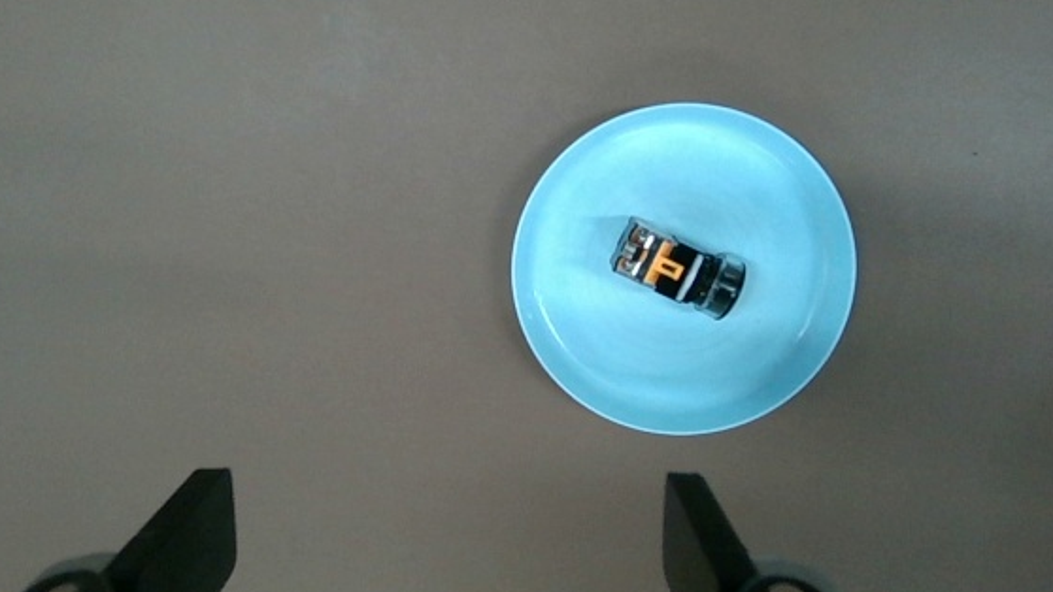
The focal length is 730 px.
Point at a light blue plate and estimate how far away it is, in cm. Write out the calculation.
Position in the image: (708, 172)
Opposite edges: (512, 268), (855, 268)
Span in the image = 855 - 512 = 343 px
Physical span ≈ 18.5 cm
Distance from the camera = focal length * physical span / span in the image = 730 * 18.5 / 343 = 39.4 cm
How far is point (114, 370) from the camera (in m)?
0.469
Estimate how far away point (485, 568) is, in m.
0.457
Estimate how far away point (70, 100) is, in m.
0.448
